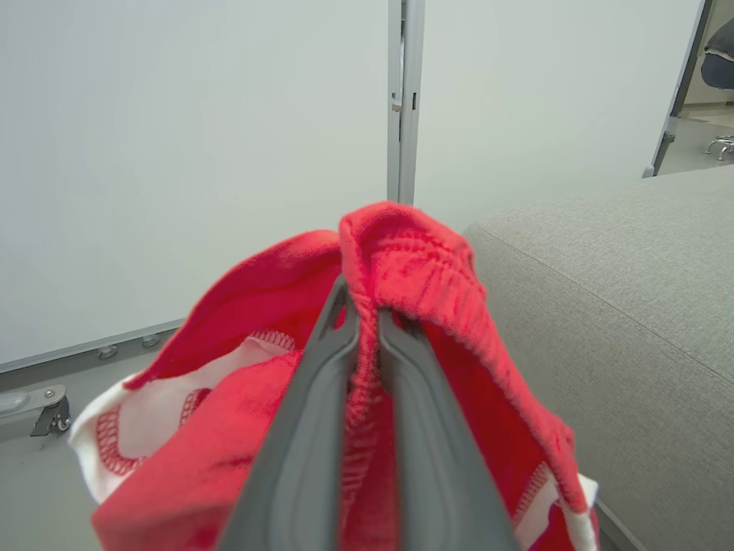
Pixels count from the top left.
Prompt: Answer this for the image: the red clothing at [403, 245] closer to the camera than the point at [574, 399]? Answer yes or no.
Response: yes

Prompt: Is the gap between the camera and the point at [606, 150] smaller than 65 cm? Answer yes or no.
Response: no

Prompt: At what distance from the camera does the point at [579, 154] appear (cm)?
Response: 109.5 cm

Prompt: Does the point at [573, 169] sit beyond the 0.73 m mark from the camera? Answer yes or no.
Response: yes

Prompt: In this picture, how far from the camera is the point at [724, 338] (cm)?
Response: 35.0 cm

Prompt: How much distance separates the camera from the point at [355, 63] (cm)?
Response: 71.5 cm

